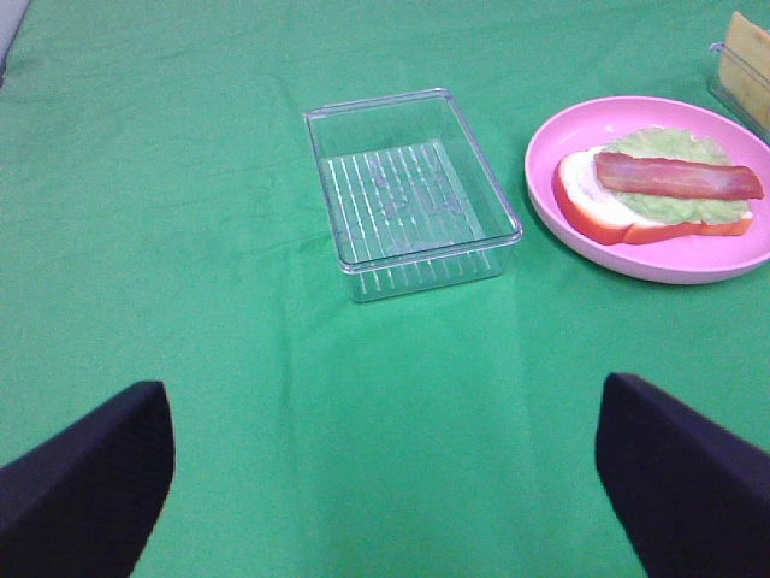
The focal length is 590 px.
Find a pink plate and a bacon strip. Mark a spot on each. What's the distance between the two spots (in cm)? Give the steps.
Pink plate: at (686, 259), depth ≈ 45.7 cm
Bacon strip: at (667, 177), depth ≈ 48.3 cm
Offset in the image plane ≈ 6.6 cm
Depth offset = 48.3 - 45.7 = 2.6 cm
Straight-line distance = sqrt(offset in the image plane^2 + depth offset^2) = sqrt(6.6^2 + 2.6^2) = 7.1 cm
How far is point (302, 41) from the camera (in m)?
0.69
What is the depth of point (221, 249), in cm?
48.3
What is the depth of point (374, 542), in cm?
33.7
